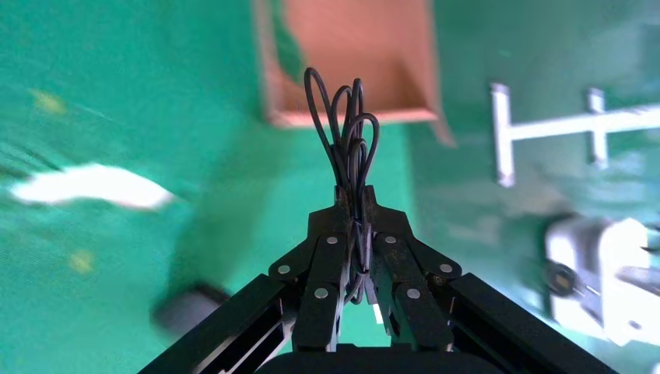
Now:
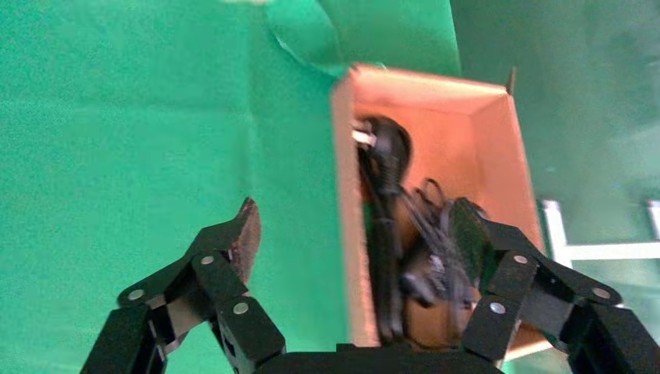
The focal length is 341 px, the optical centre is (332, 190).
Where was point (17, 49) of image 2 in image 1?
out of view
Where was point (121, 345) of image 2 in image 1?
on the gripper
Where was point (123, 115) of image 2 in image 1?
out of view
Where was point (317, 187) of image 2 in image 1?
out of view
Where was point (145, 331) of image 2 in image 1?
on the gripper
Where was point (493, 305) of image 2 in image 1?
on the gripper
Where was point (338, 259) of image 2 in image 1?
[252, 30]
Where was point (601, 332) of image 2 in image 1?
on the gripper
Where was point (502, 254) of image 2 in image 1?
on the gripper
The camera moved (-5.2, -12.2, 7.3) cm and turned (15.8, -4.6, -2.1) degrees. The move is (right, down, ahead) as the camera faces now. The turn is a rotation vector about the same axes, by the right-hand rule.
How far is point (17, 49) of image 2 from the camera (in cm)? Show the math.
Match in image 1: out of view, so can't triangulate
Depth ≈ 22.7 cm
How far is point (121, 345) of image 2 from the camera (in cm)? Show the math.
Match in image 1: it moves with the camera, so can't triangulate
Depth ≈ 7.6 cm
